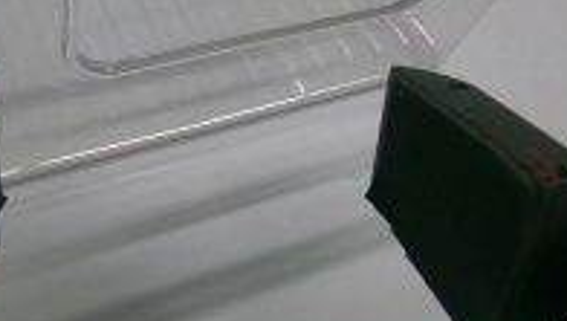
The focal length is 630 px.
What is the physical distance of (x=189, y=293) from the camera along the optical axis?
0.142 meters

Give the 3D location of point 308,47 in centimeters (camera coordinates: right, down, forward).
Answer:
(0.6, -3.0, 16.9)

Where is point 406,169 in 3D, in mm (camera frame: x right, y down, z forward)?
(19, 1, 107)

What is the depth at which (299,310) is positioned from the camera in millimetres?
149

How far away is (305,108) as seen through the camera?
179 mm

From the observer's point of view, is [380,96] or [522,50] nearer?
[380,96]

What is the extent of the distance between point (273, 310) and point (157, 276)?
2.8cm

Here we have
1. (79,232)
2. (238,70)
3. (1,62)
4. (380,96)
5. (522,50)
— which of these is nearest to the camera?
(1,62)

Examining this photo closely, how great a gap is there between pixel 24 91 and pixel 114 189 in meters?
0.041

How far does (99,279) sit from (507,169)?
3.53 inches

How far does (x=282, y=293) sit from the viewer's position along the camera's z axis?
0.491 ft

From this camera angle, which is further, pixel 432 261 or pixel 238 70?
pixel 238 70

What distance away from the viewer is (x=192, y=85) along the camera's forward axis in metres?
0.156

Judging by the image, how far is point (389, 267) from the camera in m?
0.163

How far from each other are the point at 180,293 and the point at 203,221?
19 mm

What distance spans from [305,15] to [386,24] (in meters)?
0.031

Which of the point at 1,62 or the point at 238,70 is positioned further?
the point at 238,70

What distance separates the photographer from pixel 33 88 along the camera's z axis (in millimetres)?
115

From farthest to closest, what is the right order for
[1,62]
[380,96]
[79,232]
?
1. [380,96]
2. [79,232]
3. [1,62]

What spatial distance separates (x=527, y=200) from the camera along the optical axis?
0.083m

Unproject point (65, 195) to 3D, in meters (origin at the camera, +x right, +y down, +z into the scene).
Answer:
(-0.052, 0.008, 0.143)

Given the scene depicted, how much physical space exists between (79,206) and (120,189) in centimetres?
1.1

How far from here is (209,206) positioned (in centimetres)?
15.5
